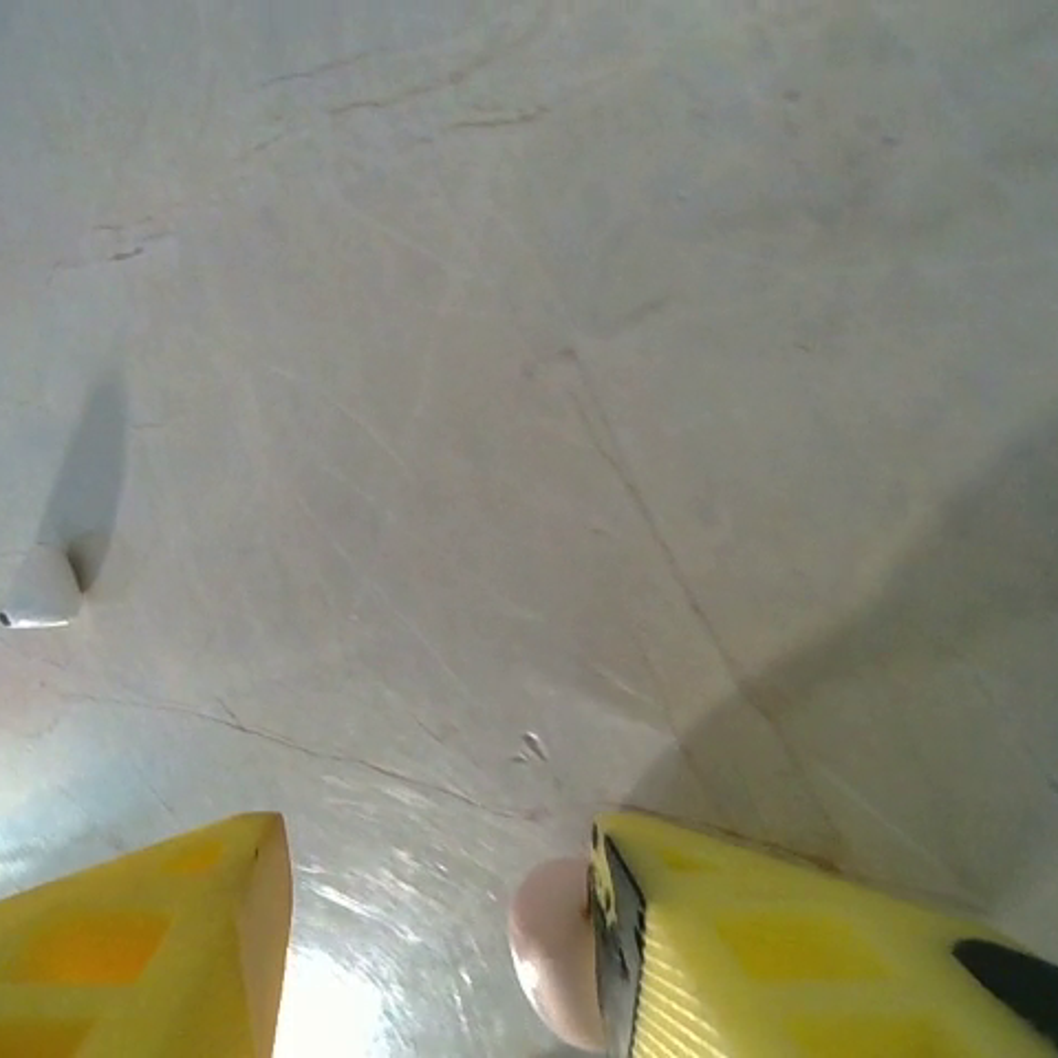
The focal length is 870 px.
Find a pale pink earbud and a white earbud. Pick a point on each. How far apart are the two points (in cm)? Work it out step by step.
Pale pink earbud: at (549, 970), depth: about 9.9 cm
White earbud: at (40, 589), depth: about 16.7 cm
Gap in the image plane: about 9.7 cm
Depth gap = 16.7 - 9.9 = 6.8 cm
Total distance = sqrt(gap in the image plane^2 + depth gap^2) = sqrt(9.7^2 + 6.8^2) = 11.8 cm
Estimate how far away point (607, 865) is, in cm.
8.2
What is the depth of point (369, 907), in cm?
13.9
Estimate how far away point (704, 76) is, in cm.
7.5
